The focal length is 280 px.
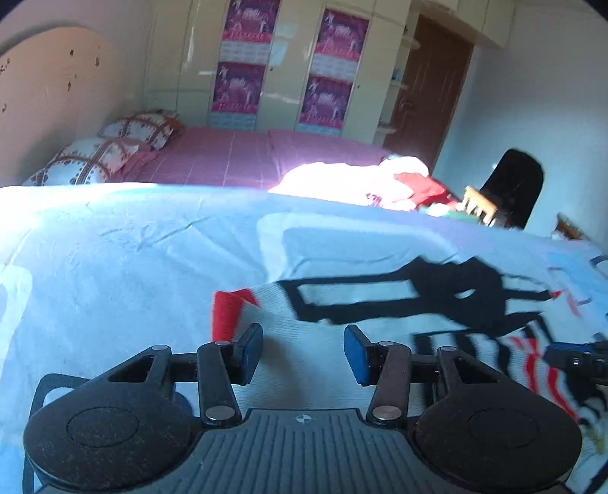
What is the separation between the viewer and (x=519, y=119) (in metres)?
2.017

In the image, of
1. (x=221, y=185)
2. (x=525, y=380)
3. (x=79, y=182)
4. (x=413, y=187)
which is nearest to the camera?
(x=525, y=380)

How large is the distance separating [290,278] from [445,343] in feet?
0.423

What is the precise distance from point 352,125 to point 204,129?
4.500 feet

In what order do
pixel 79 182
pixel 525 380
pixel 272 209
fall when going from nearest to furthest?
pixel 525 380 → pixel 272 209 → pixel 79 182

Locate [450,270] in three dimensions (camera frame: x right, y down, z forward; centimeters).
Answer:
(15.2, 0.6, 26.9)

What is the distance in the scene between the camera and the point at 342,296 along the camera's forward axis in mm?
208

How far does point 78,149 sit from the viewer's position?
2.253 ft

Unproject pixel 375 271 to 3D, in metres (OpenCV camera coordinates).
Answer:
(0.063, 0.006, 0.244)

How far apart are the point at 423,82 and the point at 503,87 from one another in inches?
38.58

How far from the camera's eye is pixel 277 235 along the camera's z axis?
25.8cm

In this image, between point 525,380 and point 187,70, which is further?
point 187,70

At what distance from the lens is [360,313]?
0.649ft

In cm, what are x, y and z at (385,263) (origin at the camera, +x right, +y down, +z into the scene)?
(7.6, -0.1, 25.7)

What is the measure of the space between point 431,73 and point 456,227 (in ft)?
10.768

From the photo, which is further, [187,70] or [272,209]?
[187,70]

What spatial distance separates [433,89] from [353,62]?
1.349 meters

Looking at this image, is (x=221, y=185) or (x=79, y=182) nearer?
(x=79, y=182)

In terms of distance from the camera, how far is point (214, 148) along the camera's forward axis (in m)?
1.341

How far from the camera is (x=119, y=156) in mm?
813

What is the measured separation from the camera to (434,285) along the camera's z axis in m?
0.243

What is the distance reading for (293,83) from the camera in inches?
79.48

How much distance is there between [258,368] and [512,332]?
0.232m
